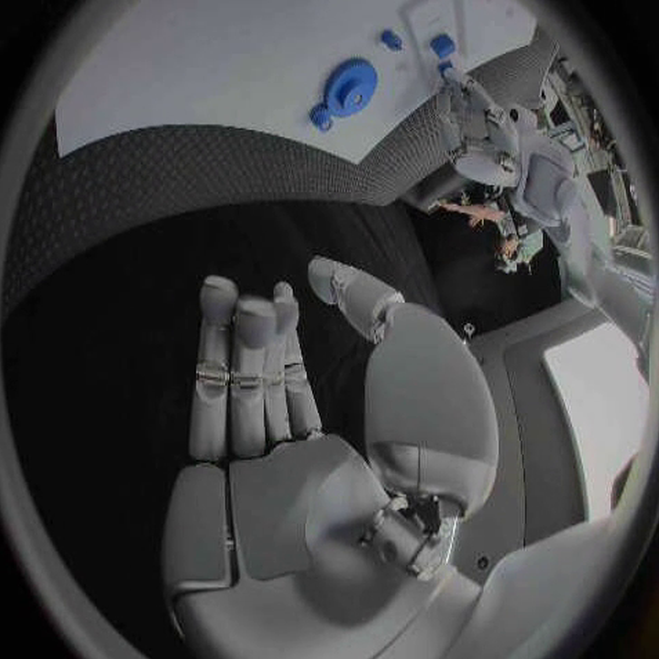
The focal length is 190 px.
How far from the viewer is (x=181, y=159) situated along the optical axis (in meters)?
0.113

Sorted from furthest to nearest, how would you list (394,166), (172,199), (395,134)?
(394,166) > (395,134) > (172,199)

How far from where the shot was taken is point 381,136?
0.243 m

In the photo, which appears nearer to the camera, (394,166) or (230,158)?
(230,158)

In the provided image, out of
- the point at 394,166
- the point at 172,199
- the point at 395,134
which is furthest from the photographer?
the point at 394,166

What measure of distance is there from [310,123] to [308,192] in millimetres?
154

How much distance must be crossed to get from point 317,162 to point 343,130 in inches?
2.35

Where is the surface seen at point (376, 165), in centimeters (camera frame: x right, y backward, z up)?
(10.2, -33.5, 28.2)

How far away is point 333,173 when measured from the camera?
0.293 metres

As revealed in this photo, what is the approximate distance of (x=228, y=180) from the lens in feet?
0.580

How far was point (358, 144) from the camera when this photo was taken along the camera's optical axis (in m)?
0.241

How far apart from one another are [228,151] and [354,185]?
31.1 cm

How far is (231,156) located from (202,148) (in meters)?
0.037

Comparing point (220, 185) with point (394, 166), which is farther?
point (394, 166)

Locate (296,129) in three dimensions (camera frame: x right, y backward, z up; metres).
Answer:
(-0.035, -0.161, 0.179)

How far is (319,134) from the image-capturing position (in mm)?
186

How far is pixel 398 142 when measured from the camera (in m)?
0.284

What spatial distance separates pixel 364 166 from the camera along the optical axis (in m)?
0.317

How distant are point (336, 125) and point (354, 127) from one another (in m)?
0.035

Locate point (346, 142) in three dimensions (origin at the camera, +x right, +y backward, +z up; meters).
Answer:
(0.026, -0.226, 0.223)

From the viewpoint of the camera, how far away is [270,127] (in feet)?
0.463

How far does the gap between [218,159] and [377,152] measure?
0.940 feet
